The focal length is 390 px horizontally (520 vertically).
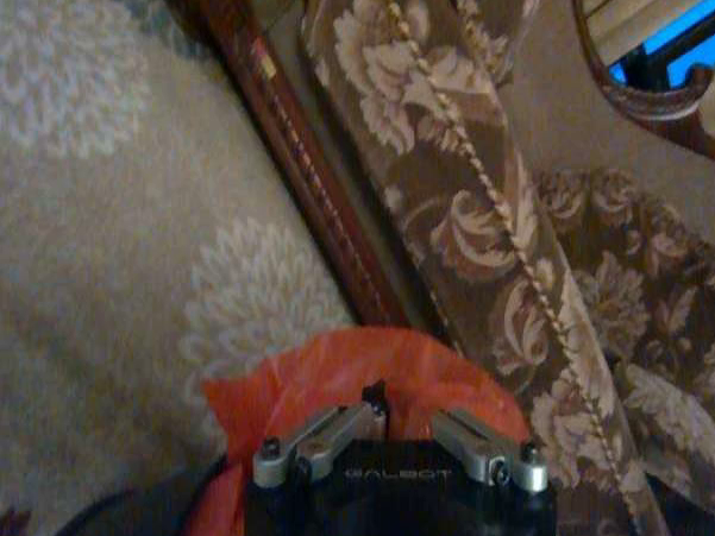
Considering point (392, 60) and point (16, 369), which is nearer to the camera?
point (16, 369)

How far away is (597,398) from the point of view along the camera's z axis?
0.72 meters

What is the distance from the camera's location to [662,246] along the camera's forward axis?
3.957 feet

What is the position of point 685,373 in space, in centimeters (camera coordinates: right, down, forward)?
(113.2, 27.4, 129.7)

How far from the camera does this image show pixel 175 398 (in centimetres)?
56.3

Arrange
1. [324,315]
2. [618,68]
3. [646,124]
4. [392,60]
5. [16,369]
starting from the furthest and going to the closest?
[618,68] > [646,124] > [324,315] > [392,60] > [16,369]

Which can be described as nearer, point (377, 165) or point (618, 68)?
point (377, 165)

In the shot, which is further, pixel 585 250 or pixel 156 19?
pixel 585 250

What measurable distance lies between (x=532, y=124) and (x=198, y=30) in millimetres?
1067

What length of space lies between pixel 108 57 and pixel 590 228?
126.5 centimetres

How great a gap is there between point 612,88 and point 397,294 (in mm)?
1111

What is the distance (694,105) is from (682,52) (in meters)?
0.45

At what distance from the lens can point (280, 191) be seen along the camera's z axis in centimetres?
88.1

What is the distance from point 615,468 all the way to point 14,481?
3.073ft

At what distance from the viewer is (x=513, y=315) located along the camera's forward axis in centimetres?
67.7

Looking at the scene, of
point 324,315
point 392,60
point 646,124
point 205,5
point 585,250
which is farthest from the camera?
point 646,124

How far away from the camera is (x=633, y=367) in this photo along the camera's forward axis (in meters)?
1.21

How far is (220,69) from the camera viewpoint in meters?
0.84

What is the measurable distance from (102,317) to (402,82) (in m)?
0.49

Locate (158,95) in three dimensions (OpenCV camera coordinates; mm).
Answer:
(-354, -231, 696)

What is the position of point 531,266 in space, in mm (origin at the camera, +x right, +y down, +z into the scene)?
(297, -2, 654)

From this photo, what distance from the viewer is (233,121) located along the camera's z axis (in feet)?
2.72

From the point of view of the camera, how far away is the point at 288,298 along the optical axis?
809 millimetres
